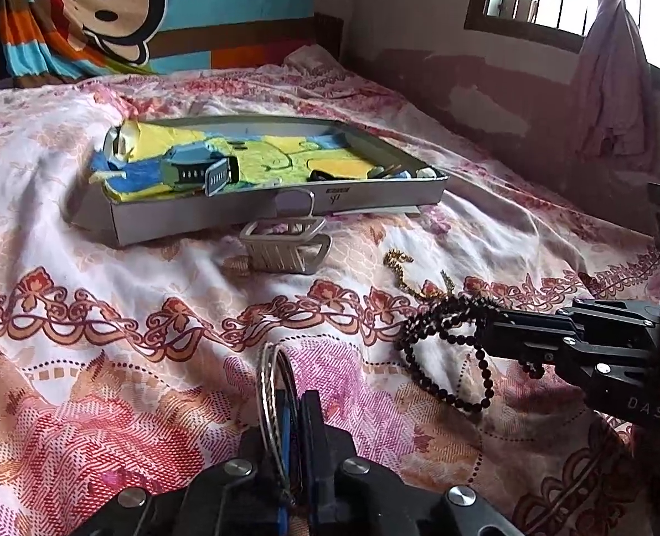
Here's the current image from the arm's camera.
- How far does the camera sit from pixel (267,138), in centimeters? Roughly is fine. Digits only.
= 47
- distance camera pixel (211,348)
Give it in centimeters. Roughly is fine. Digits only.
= 16
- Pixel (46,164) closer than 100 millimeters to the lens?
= no
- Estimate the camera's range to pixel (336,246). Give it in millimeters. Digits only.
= 260
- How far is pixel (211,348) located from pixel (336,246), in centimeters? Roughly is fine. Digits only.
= 13
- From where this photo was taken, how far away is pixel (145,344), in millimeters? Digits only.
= 163
